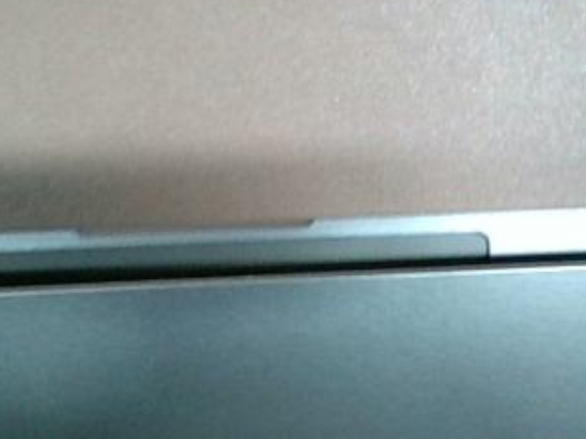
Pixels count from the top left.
[request] Say the depth of the surface at (59, 48). No need to be exact.
[reply] 17 cm.
[request] Camera distance of the surface at (482, 154)? No need to be exact.
[reply] 17 cm.
[request] Find the distance between the lid at pixel (354, 394) and the camera. No need to be exact.
[reply] 14 cm.
